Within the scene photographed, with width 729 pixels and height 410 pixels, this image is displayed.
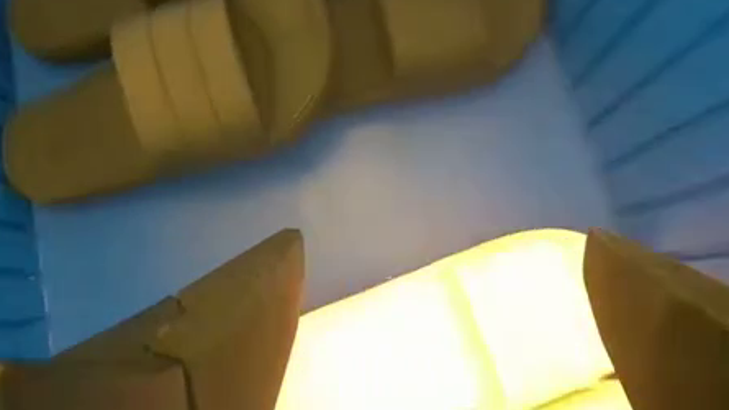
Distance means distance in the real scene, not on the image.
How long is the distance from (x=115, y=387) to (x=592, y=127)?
1.188ft

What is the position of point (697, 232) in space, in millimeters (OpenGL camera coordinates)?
(184, -15, -282)

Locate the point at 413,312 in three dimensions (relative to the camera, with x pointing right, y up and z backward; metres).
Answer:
(0.030, -0.063, -0.317)

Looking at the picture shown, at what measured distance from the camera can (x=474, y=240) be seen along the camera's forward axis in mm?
354

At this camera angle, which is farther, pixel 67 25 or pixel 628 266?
pixel 67 25

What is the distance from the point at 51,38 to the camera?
362 mm

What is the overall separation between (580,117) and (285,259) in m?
0.32

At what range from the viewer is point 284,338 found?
108 mm

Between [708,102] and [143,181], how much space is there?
0.32 meters

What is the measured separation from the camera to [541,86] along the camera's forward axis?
36.8 cm

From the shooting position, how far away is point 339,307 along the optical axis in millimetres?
324

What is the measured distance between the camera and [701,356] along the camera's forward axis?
7.1 centimetres

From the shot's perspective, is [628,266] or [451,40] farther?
[451,40]

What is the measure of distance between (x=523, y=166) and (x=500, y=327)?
0.12m

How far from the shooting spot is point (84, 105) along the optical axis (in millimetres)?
329

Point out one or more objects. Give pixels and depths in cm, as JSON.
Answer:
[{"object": "black slides", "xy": [261, 33], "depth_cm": 31.8}]

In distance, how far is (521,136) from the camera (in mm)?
364
